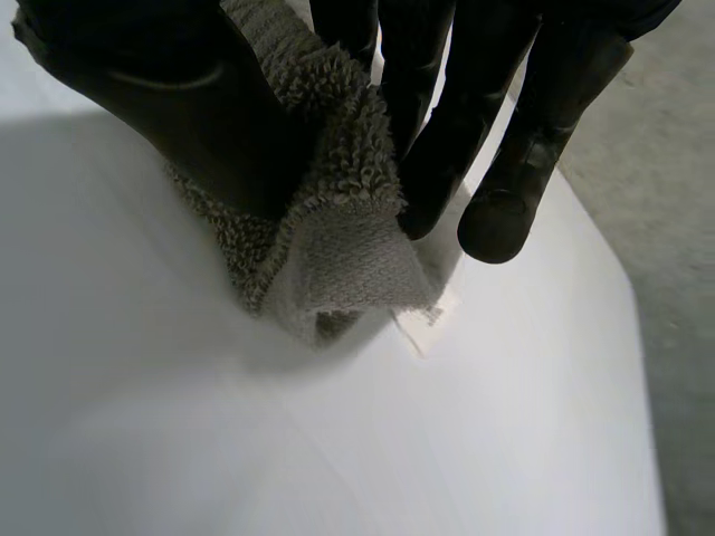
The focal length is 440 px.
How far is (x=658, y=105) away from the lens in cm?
49.1

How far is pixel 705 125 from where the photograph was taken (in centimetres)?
48.0

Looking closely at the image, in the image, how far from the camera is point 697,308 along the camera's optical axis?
0.559m

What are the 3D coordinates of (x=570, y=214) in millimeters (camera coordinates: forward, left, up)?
(501, -248, 56)

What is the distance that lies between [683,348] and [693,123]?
298 mm

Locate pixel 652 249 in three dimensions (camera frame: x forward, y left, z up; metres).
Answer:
(0.554, -0.380, 0.019)

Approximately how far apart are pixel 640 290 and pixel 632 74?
0.275m

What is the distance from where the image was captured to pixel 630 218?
551 millimetres

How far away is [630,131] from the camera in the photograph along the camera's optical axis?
0.513 metres

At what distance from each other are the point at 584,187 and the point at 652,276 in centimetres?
14.8

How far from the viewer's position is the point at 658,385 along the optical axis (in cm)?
62.4

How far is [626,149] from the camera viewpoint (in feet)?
1.713

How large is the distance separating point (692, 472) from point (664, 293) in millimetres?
306

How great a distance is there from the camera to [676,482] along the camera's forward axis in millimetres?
672

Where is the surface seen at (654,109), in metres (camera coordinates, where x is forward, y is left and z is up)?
(0.494, -0.341, 0.175)

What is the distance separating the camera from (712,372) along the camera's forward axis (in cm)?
58.2

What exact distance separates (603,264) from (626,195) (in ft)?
0.351
